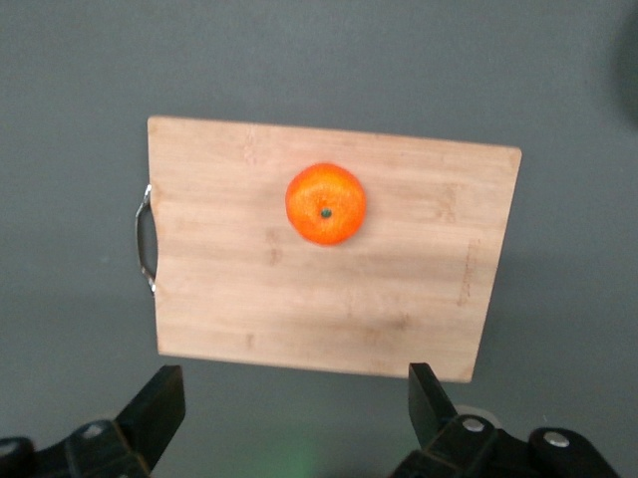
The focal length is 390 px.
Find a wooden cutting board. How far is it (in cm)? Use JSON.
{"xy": [393, 298], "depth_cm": 37.7}
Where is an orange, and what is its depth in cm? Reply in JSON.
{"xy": [324, 194], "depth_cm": 29.6}
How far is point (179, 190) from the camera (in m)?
0.355
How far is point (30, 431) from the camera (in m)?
0.449
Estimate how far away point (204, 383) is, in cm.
42.4
